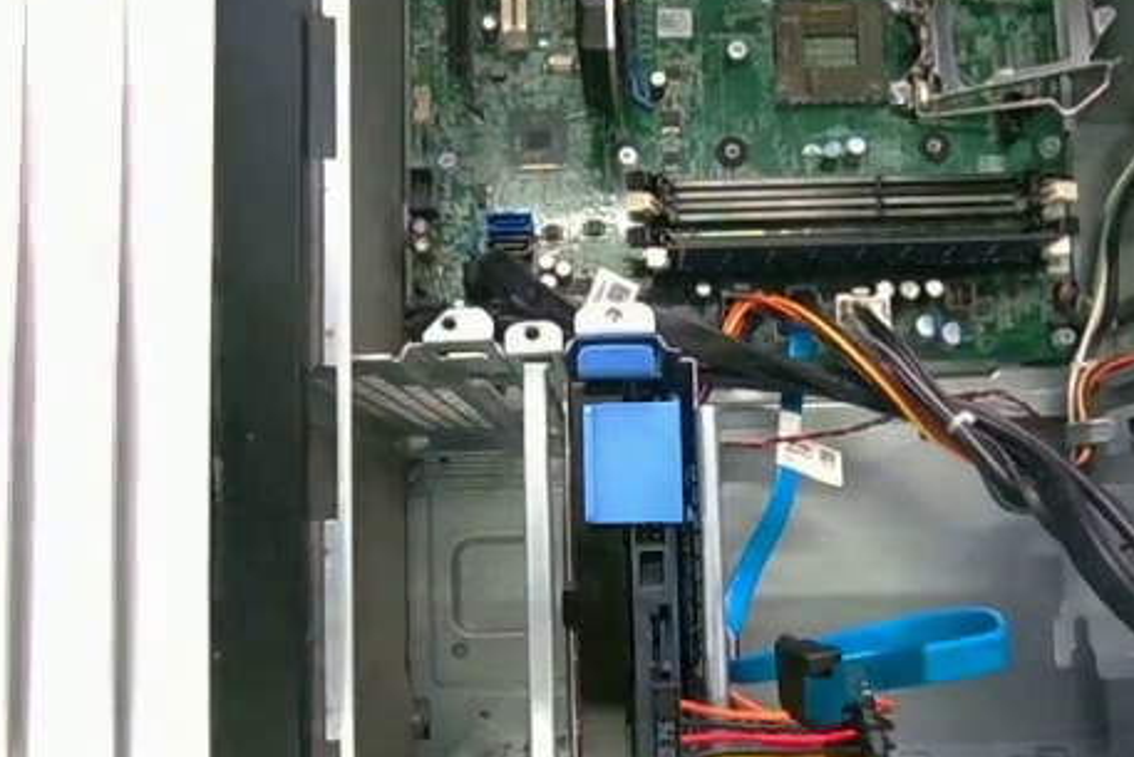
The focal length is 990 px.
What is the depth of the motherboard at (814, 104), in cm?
35.7
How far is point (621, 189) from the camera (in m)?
0.363
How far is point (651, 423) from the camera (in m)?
0.213
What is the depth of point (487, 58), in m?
0.366
